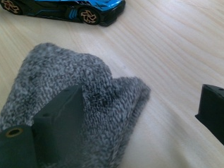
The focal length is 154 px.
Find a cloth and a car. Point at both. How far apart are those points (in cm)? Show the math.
Cloth: pixel (84, 80), depth ≈ 9.7 cm
Car: pixel (66, 8), depth ≈ 16.0 cm
Offset in the image plane ≈ 8.5 cm
Depth offset = 16.0 - 9.7 = 6.3 cm
Total distance = sqrt(offset in the image plane^2 + depth offset^2) = sqrt(8.5^2 + 6.3^2) = 10.6 cm
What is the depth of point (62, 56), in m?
0.105
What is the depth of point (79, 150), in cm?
8.8
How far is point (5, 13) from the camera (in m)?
0.179
